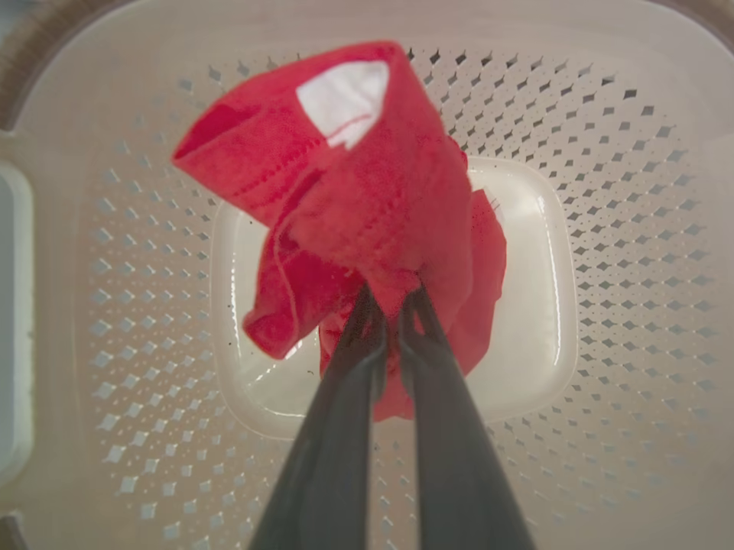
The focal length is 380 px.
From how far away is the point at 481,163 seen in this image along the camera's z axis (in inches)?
10.20

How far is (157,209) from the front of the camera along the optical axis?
190mm

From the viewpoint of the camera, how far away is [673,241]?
18.8cm

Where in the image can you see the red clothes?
[374, 192]

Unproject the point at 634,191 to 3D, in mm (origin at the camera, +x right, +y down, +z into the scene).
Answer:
(159, -50, 207)

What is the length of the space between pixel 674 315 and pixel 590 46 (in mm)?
148

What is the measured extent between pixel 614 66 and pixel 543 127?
54mm

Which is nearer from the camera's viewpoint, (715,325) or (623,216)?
(715,325)

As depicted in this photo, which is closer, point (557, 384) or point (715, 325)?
point (715, 325)

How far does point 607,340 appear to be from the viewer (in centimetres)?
23.8

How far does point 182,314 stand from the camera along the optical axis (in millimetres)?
214

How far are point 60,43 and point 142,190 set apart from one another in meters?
0.065

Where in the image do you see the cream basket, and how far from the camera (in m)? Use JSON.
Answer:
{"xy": [641, 229], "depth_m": 0.209}

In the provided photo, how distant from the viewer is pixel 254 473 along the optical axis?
0.214 meters

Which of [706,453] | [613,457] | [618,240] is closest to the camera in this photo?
[706,453]

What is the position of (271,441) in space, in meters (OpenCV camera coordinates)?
(-0.060, 0.106, 0.245)

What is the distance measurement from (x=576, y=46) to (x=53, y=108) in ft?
0.689

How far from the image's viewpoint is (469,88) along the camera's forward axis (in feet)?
0.626

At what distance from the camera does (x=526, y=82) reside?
0.182 m
